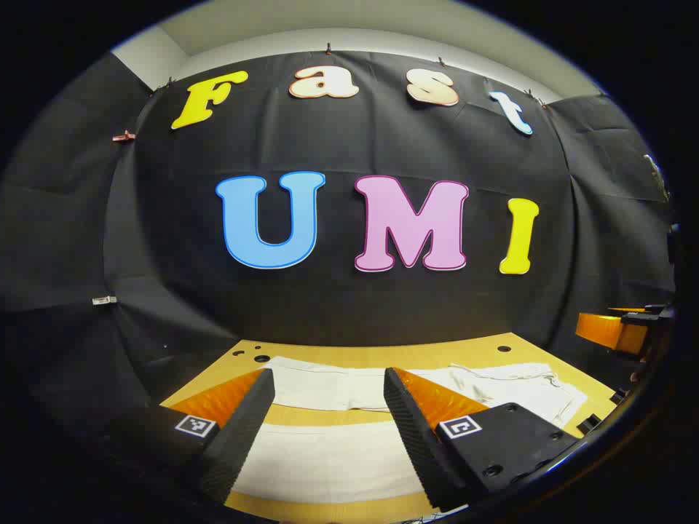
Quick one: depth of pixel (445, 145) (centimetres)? 60.3 cm
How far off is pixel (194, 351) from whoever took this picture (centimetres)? 69.2 cm
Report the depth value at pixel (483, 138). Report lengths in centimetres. 58.6 cm
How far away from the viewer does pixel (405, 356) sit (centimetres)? 69.4 cm
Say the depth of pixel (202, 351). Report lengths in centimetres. 71.1 cm
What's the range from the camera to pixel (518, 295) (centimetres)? 70.7 cm
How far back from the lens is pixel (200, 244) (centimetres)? 64.4 cm
